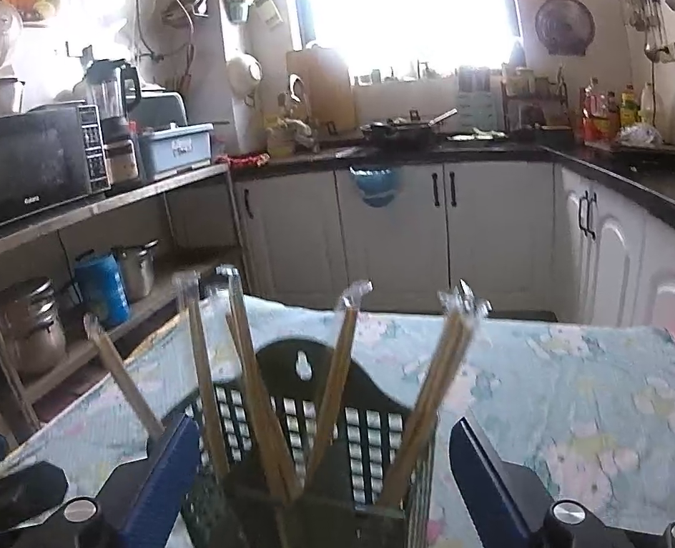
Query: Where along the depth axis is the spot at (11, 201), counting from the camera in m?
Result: 0.81
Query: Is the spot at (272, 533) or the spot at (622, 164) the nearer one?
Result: spot at (272, 533)
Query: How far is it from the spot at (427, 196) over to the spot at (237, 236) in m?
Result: 0.80
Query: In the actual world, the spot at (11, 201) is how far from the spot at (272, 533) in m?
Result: 0.98
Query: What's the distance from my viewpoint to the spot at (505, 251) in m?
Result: 1.58
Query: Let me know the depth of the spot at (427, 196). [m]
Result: 1.59
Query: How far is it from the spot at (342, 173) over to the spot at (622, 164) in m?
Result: 1.02
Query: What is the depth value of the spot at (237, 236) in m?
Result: 1.81
